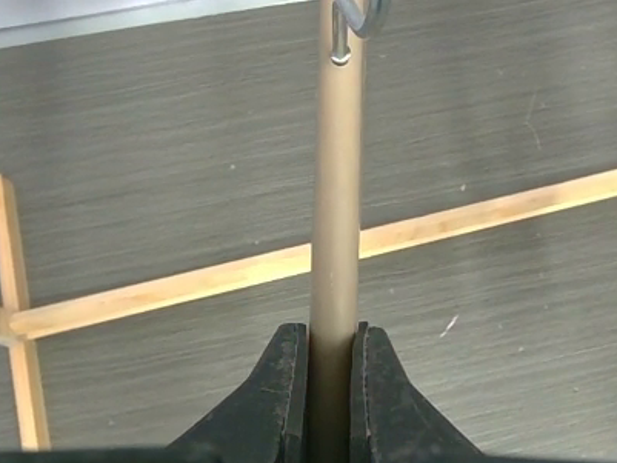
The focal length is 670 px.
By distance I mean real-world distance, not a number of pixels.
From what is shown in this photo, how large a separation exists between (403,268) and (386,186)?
0.246 ft

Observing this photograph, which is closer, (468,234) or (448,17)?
(468,234)

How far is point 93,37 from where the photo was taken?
63.6 cm

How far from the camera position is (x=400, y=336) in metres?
0.54

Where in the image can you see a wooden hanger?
[340,166]

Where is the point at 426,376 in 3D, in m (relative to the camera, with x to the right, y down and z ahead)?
(0.097, 0.118, 0.535)

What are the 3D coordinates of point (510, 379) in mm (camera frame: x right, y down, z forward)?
(165, 121, 532)

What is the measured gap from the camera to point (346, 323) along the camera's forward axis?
0.13m

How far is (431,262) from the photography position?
563 mm

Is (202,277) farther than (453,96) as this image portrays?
No

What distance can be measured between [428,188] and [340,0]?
0.46 m

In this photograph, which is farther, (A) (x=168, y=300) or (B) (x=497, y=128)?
(B) (x=497, y=128)

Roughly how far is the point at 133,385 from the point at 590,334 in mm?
378

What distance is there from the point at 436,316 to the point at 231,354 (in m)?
0.17

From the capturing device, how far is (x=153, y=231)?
0.58m

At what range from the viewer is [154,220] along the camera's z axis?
0.58m

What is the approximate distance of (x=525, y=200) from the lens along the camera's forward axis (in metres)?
0.53

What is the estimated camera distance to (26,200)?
0.59m
